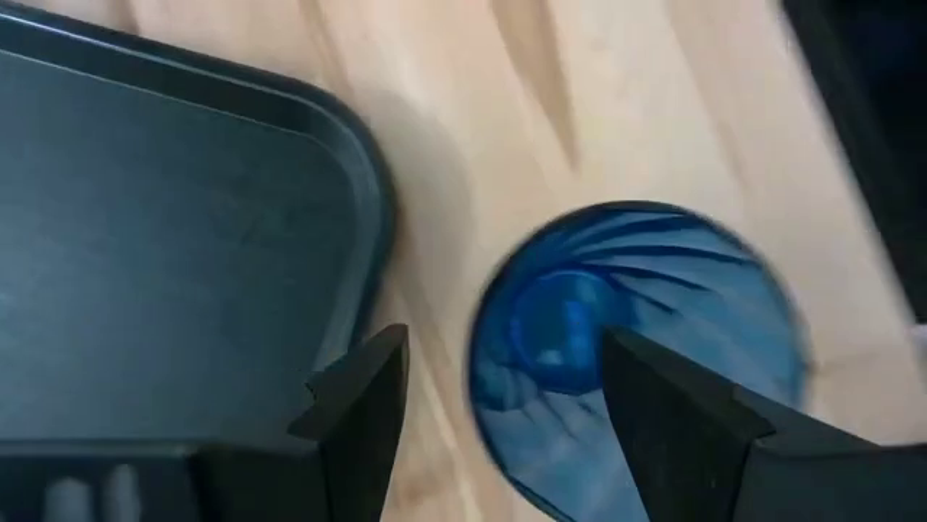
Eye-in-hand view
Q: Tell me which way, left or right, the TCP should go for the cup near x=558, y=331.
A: right
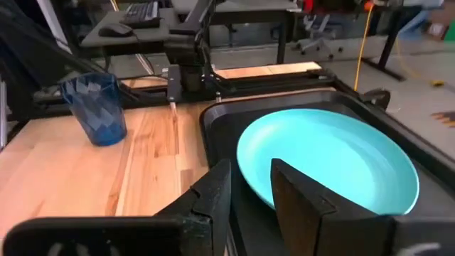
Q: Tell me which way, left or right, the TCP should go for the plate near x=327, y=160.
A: right
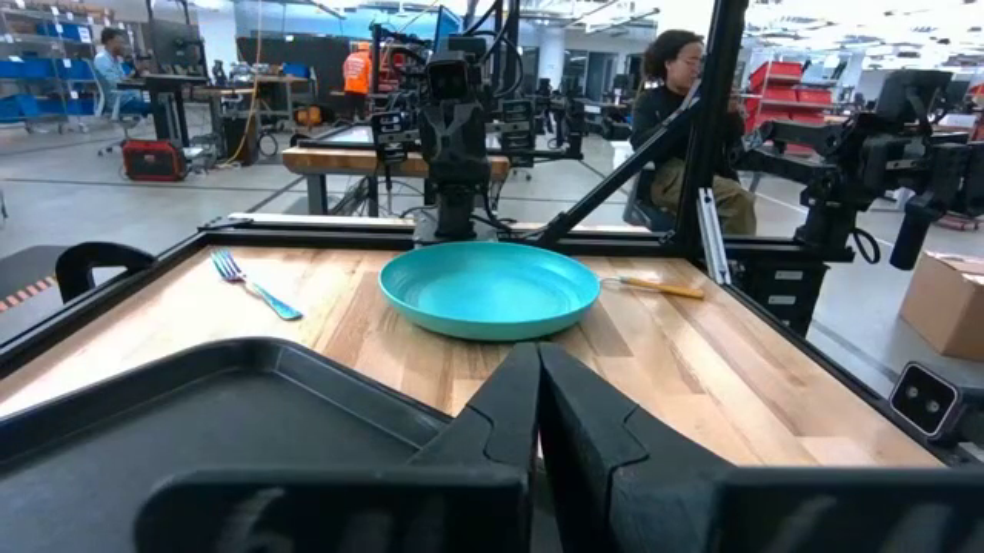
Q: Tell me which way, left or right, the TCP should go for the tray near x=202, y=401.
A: left
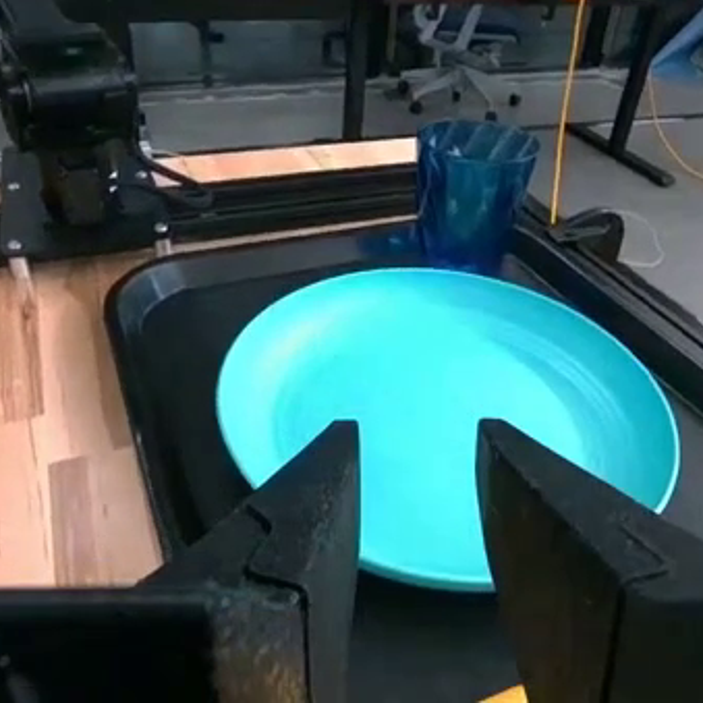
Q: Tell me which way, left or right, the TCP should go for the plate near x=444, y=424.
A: right
